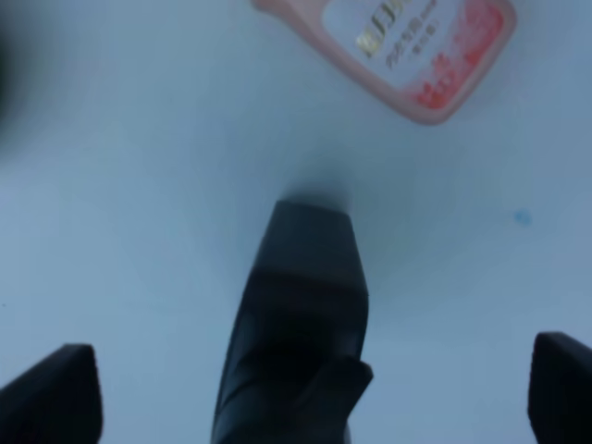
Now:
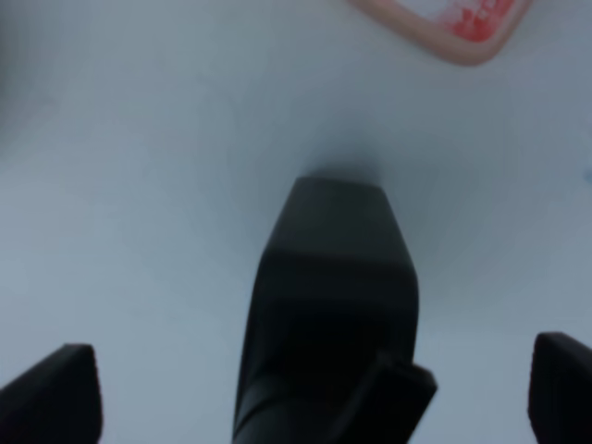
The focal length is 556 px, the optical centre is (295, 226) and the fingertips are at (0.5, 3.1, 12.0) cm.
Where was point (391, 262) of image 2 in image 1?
[351, 283]
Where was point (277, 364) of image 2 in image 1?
[256, 356]
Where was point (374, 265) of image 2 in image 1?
[336, 285]
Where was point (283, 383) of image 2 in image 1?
[260, 370]
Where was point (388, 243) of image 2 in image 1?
[348, 267]
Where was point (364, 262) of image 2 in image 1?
[328, 281]
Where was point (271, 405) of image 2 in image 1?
[250, 386]
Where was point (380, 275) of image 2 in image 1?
[340, 292]
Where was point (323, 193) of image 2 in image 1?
[300, 218]
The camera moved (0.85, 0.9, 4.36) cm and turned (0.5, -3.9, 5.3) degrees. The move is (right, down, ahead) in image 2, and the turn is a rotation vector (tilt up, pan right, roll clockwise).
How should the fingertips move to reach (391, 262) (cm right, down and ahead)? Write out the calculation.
In image 1: (351, 283)
Lens distortion: small
Without the rotation = (351, 283) rotated by (-0.5, 3.9, -5.3) degrees = (395, 281)
Shift in y = 281 - 262 = 19 px
Pixels from centre = 281 - 226 = 55 px
Depth = (focal length · move down - pixels from centre · move ahead) / shift = (556 · 0.9 - 55 · 4.36) / 19 = (500.4 - 239.8) / 19 = 260.6 / 19 = 13.7 cm
Right of the camera = (x - centre x) · depth / focal length = (391 - 295) · 13.7 / 556 = 2.4 cm
Down from the camera = (y - centre y) · depth / focal length = (262 - 226) · 13.7 / 556 = 0.9 cm
From the fingertips = (right, down, depth) - fingertips = (2.4, 0.9, 13.7) - (0.5, 3.1, 12.0) = (1.9, -2.2, 1.7) cm
Between the fingers? no
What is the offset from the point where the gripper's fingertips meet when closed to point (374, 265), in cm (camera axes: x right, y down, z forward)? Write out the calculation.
In image 1: (336, 285)
Lens distortion: small
Without the rotation = (336, 285) rotated by (-0.5, 3.9, -5.3) degrees = (380, 285)
Shift in y = 285 - 265 = 20 px
Pixels from centre = 285 - 226 = 59 px
Depth = (focal length · move down - pixels from centre · move ahead) / shift = (556 · 0.9 - 59 · 4.36) / 20 = (500.4 - 257.24) / 20 = 243.16 / 20 = 12.2 cm
Right of the camera = (x - centre x) · depth / focal length = (374 - 295) · 12.2 / 556 = 1.7 cm
Down from the camera = (y - centre y) · depth / focal length = (265 - 226) · 12.2 / 556 = 0.9 cm
From the fingertips = (right, down, depth) - fingertips = (1.7, 0.9, 12.2) - (0.5, 3.1, 12.0) = (1.2, -2.2, 0.2) cm
Between the fingers? no
